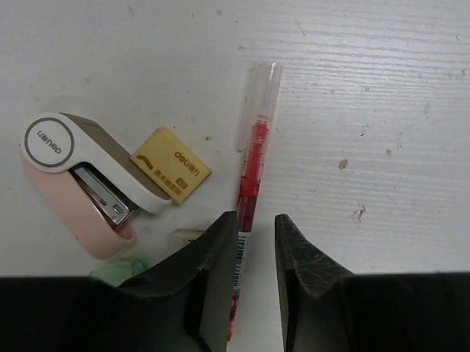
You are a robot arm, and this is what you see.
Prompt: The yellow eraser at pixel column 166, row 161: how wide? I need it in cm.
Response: About 2.2 cm.

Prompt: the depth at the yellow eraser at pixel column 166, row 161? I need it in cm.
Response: About 15.4 cm.

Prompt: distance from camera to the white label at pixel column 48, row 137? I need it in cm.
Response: About 13.8 cm.

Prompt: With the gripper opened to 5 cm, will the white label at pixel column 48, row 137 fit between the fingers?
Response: Yep.

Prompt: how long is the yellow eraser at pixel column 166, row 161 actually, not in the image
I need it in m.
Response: About 0.032 m.

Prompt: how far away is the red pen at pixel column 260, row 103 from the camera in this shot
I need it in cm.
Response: About 16.7 cm.

